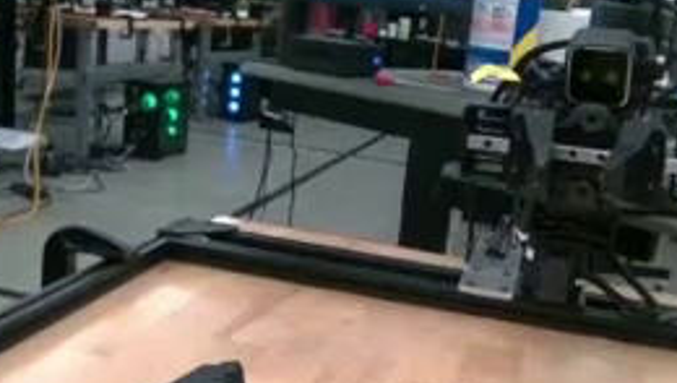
Guess how far the spot at (191, 155) is from the lens.
a. 562 centimetres b. 3714 centimetres c. 1055 centimetres d. 1979 centimetres
a.

How far does the camera sit from the spot at (561, 238)?
a. 132 centimetres b. 230 centimetres c. 76 centimetres
c.

Give me the depth of the spot at (425, 204).
a. 75 centimetres b. 123 centimetres
b.

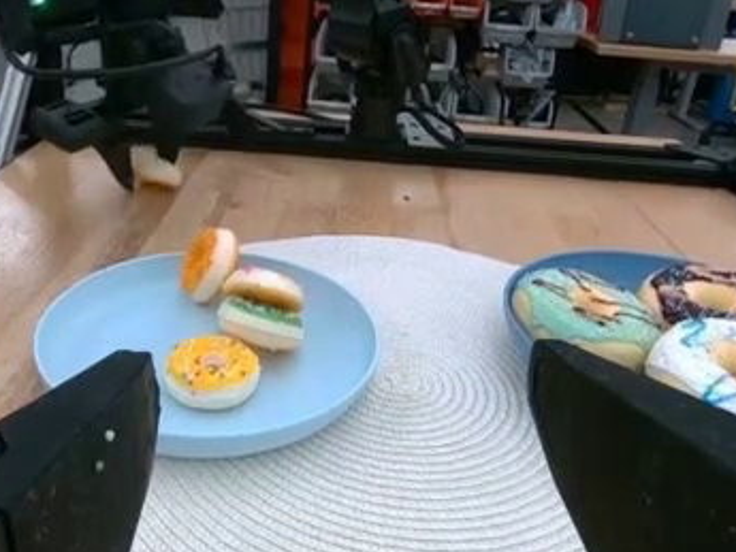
Guess how far the spot at (50, 459) is from the lens.
a. 3 centimetres b. 6 centimetres c. 2 centimetres
b.

How far does the camera sit from the spot at (596, 111)?
a. 328 centimetres b. 669 centimetres
a.

Give me the depth of the spot at (493, 101).
a. 484 centimetres b. 237 centimetres c. 116 centimetres
b.

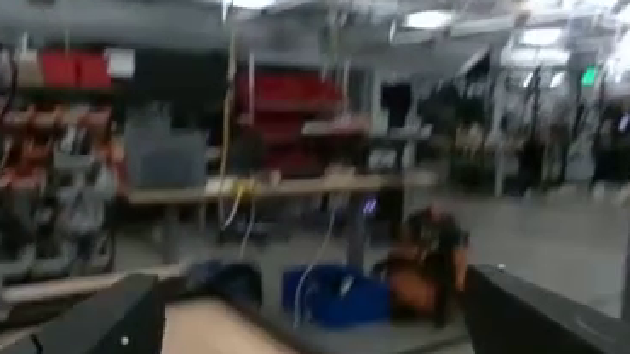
Guess how far the spot at (118, 174) is from the lens.
a. 498 centimetres b. 237 centimetres
b.

How far does the camera sit from the spot at (576, 9)?
a. 485 centimetres b. 274 centimetres
a.

Give me the depth of the spot at (462, 65).
a. 123 centimetres b. 506 centimetres c. 250 centimetres
b.

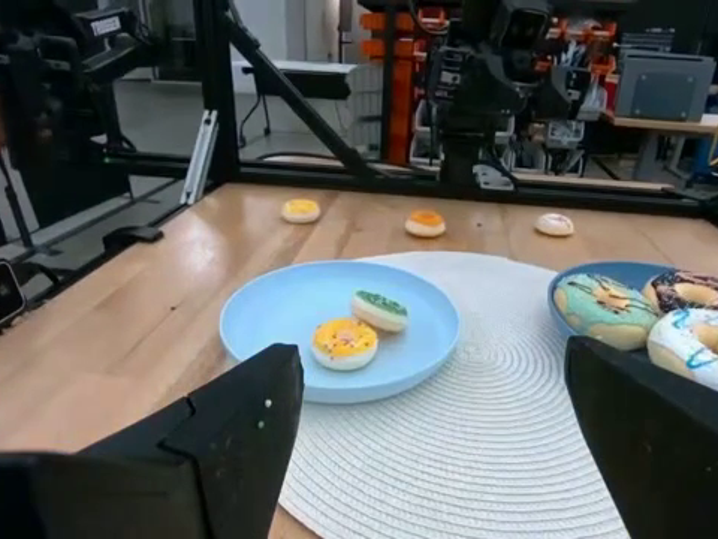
Guess how far the spot at (124, 165) is from the lens.
a. 167 centimetres b. 82 centimetres
b.

How far does the camera sit from the spot at (590, 351)?
a. 37 centimetres b. 9 centimetres c. 15 centimetres d. 23 centimetres
b.

Give me the depth of the spot at (385, 198).
a. 20 centimetres b. 38 centimetres c. 134 centimetres d. 71 centimetres
d.

